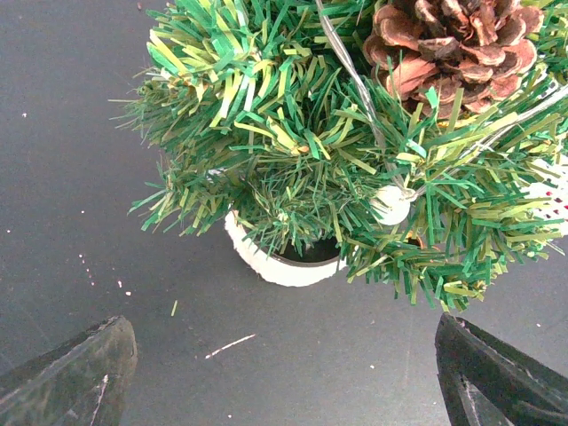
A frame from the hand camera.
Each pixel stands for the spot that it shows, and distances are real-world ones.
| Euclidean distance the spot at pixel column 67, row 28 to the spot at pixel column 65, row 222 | 265 mm |
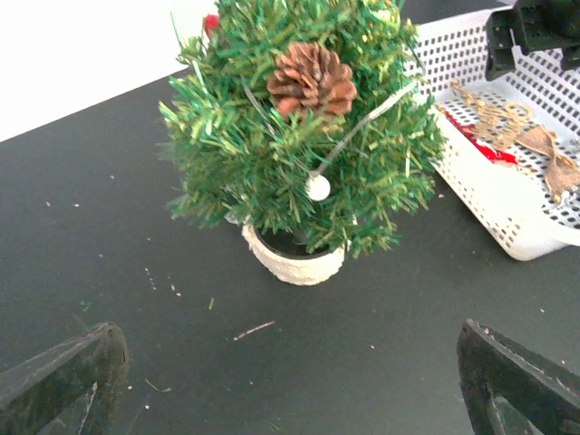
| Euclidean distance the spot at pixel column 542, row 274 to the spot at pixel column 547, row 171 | 140 mm |
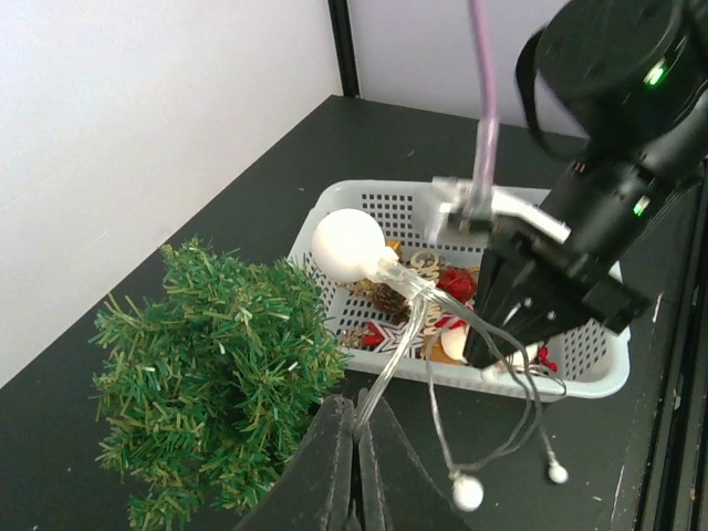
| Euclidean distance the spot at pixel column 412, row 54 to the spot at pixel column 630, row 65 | 789 mm |
